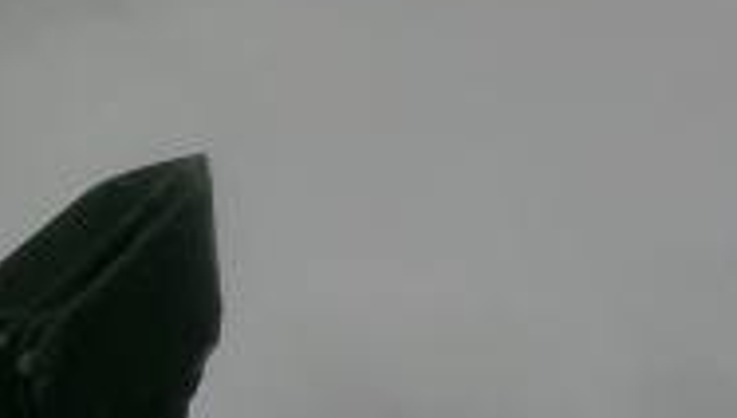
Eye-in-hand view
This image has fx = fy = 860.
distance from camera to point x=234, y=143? 29.4 centimeters.
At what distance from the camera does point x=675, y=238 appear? 23.9 centimeters.
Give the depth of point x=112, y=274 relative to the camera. 7.5 centimeters.
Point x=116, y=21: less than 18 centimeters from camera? Nope.
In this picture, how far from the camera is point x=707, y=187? 25.2 centimeters.
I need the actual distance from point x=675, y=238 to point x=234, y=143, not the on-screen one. 14.6 centimeters.
